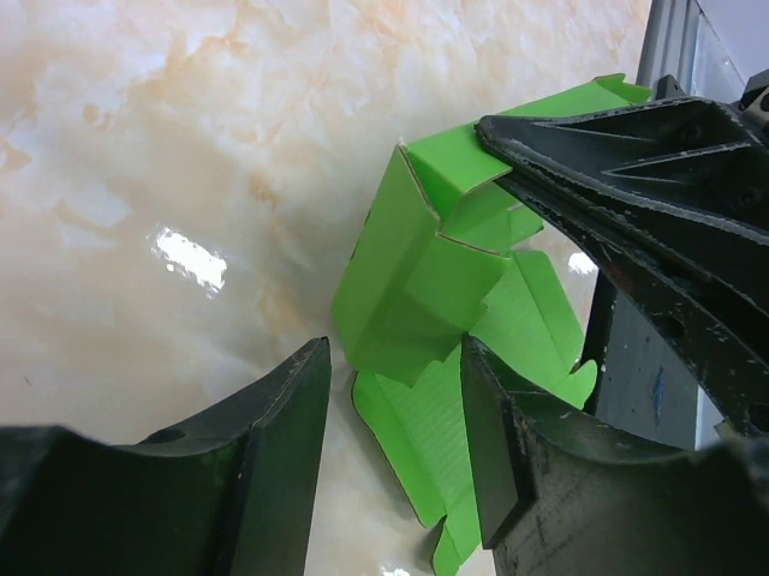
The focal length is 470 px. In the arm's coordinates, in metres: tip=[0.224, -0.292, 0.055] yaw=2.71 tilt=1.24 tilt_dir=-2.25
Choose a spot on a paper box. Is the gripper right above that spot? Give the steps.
Paper box: at (415, 275)
Where the gripper would land: (393, 349)
Error right in the picture ≈ -0.010 m, ignoring height (the point only appears right of the landing spot because of the viewpoint)
Error up in the picture ≈ 0.015 m
Picture right, in the arm's axes = (cos(yaw), sin(yaw)) = (cos(2.71), sin(2.71)) = (-0.908, 0.418)
Picture up, in the arm's axes = (-sin(yaw), cos(yaw)) = (-0.418, -0.908)
Move = error right × picture right + error up × picture up = -0.010 × (-0.908, 0.418) + 0.015 × (-0.418, -0.908) = (0.003, -0.018) m
New position = tip + move = (0.224, -0.292) + (0.003, -0.018) = (0.227, -0.310) m
Length of the move = √(0.003² + (-0.018)²) = 0.018 m
Lined up (within 0.02 m)? 0.018 < 0.02, so yes
